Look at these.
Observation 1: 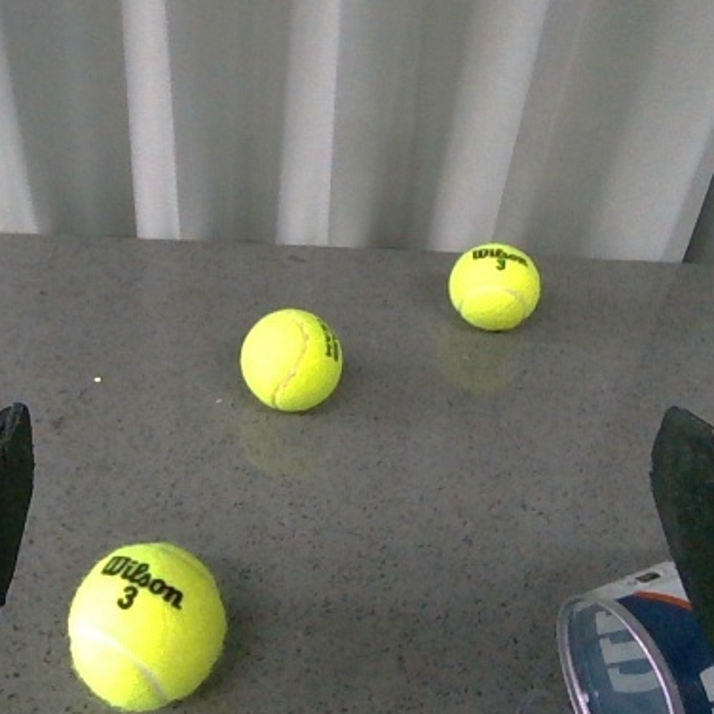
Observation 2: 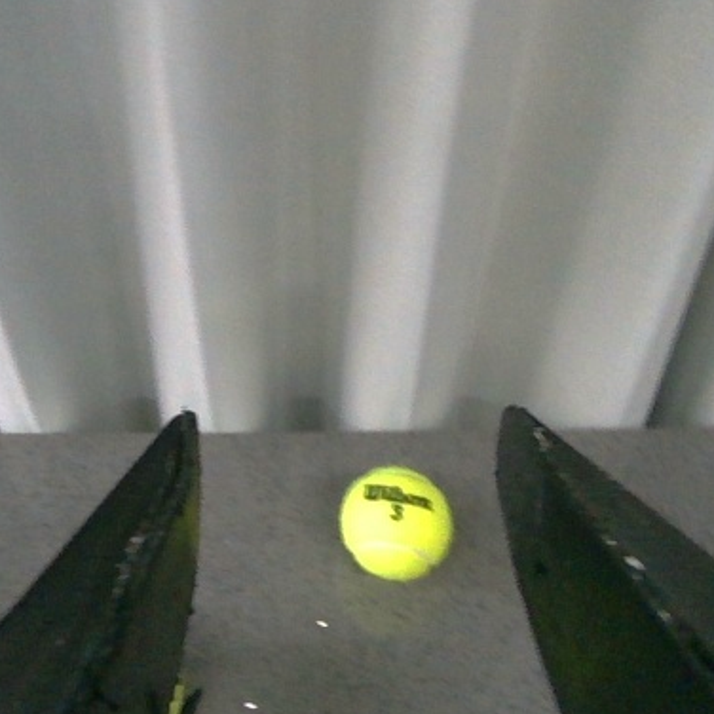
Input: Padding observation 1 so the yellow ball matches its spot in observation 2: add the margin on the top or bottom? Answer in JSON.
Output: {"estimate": "top"}
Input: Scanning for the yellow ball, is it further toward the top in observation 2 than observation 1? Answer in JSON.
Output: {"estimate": "no"}
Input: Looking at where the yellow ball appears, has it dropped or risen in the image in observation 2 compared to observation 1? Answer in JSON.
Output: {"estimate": "dropped"}
